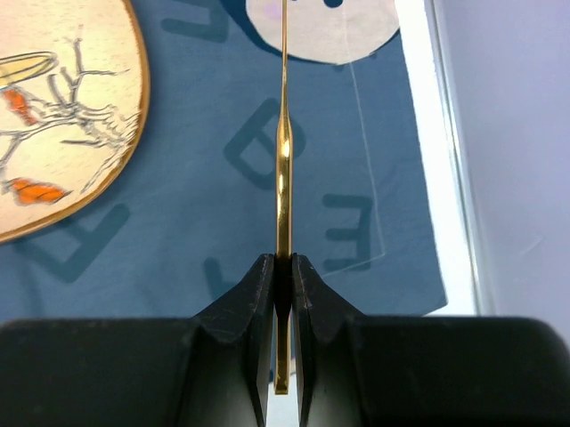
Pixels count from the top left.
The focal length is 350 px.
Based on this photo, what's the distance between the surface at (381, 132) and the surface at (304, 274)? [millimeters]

196 mm

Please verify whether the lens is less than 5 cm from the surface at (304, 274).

No

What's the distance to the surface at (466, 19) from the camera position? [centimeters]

Around 32.5 cm.

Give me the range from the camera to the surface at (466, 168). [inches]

Its depth is about 12.8 in.

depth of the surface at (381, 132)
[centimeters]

Around 27.6 cm.

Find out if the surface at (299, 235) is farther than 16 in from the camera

No

